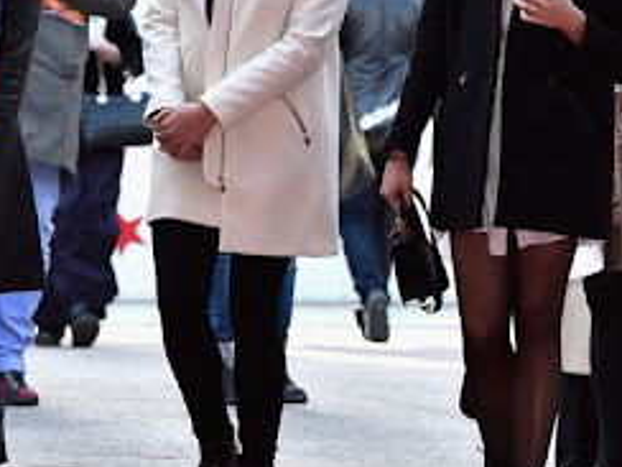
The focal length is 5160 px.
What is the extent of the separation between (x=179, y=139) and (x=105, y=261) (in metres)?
11.4

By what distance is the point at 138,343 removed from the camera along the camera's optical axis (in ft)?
84.3

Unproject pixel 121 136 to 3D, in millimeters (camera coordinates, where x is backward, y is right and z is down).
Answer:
(-23384, -860, -439)

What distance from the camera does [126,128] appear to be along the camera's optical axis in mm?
23398

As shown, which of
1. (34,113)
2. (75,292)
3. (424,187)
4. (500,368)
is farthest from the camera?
(424,187)

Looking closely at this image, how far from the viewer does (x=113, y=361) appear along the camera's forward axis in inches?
924

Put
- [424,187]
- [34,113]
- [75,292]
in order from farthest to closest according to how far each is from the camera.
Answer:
[424,187], [75,292], [34,113]

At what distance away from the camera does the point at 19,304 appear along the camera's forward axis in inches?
744

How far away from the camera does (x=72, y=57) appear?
62.4ft

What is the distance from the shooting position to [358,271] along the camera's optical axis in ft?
85.9

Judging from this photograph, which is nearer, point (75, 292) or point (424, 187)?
point (75, 292)

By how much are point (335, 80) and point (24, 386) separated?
633 cm

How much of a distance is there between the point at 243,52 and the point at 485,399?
1.09 meters

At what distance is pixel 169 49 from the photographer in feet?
43.8

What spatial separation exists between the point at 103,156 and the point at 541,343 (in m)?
11.6

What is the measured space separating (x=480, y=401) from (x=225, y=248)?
0.75m

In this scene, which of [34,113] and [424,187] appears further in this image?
[424,187]

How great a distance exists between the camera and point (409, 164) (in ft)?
42.7

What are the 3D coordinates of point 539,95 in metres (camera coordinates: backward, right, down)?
(-12.64, 0.56, -0.34)

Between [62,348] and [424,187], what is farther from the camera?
[424,187]

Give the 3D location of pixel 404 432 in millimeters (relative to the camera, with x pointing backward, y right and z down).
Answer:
(-18997, 342, 731)

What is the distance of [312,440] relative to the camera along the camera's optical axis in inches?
720

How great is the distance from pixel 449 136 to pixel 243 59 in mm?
636
